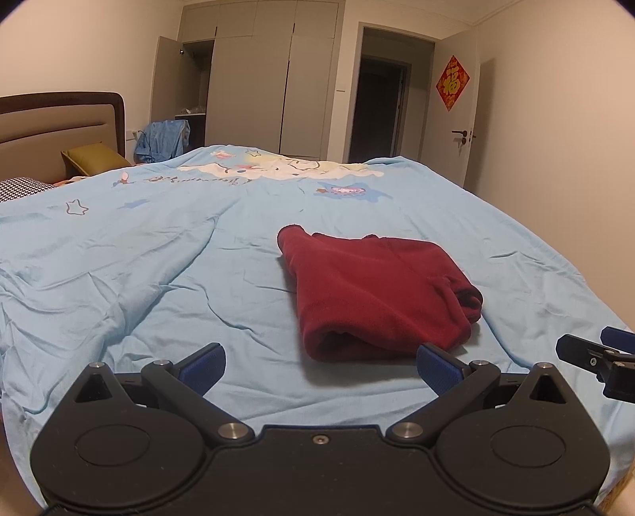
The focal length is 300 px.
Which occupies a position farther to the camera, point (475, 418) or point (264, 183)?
point (264, 183)

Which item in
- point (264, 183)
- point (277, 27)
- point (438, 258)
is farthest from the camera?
point (277, 27)

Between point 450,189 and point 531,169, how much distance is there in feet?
4.45

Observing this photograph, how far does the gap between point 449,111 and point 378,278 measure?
8.969 ft

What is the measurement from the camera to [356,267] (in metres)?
0.37

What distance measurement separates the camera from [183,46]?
240.8 centimetres

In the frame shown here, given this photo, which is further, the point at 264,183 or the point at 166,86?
the point at 166,86

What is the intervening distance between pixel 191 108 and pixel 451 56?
9.951 feet

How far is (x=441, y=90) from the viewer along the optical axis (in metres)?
2.40

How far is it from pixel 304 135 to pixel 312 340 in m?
3.02

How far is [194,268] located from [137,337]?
16.5 centimetres

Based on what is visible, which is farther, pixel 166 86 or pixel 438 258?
pixel 166 86

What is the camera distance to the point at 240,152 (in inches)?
65.42

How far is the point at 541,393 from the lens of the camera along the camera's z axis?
0.247 feet

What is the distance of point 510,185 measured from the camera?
206.1cm

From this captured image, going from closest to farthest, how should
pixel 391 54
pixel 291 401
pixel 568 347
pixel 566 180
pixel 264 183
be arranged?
pixel 568 347 < pixel 291 401 < pixel 264 183 < pixel 566 180 < pixel 391 54

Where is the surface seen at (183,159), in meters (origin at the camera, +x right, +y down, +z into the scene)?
(-0.734, -0.606, 1.350)

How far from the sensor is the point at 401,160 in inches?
65.39

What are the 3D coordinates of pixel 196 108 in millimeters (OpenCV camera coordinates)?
(-1543, -2003, 2936)

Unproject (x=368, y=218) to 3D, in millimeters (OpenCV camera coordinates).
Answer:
(109, -145, 737)

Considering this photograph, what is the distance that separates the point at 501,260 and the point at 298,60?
296.7 cm

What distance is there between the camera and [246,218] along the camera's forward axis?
2.106 feet

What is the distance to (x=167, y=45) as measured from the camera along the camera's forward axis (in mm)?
2156
